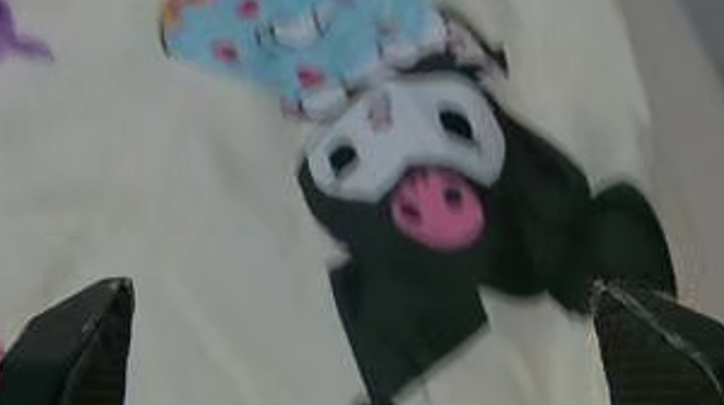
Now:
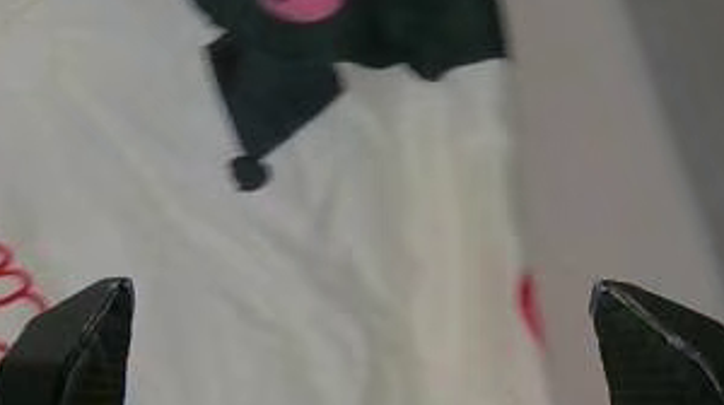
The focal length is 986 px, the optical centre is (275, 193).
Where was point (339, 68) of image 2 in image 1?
[480, 301]
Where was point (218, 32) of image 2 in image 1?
[343, 254]
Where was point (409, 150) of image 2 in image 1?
[563, 403]
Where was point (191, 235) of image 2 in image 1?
out of view
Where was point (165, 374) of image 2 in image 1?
out of view
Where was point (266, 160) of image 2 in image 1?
out of view
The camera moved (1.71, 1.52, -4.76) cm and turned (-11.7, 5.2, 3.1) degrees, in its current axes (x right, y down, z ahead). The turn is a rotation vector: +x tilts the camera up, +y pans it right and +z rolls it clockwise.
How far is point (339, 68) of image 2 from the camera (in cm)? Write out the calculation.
Same point in image 1: (480, 301)
Lens distortion: small
With the camera's turn undone = (480, 301) rotated by (11.7, -5.2, -3.1) degrees = (388, 90)
Disparity in x = 388 - 339 = 49 px
Pixels from centre = 388 - 275 = 113 px
Depth = (focal length · move right - pixels from centre · move ahead) / disparity = (986 · 1.71 - 113 · (-4.76)) / 49 = (1686.06 - (-537.88)) / 49 = 2223.94 / 49 = 45.4 cm
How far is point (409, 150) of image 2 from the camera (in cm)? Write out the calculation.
Same point in image 1: (563, 403)
Lens distortion: small
With the camera's turn undone = (563, 403) rotated by (11.7, -5.2, -3.1) degrees = (468, 183)
Disparity in x = 468 - 409 = 59 px
Pixels from centre = 468 - 275 = 193 px
Depth = (focal length · move right - pixels from centre · move ahead) / disparity = (986 · 1.71 - 193 · (-4.76)) / 59 = (1686.06 - (-918.68)) / 59 = 2604.74 / 59 = 44.1 cm
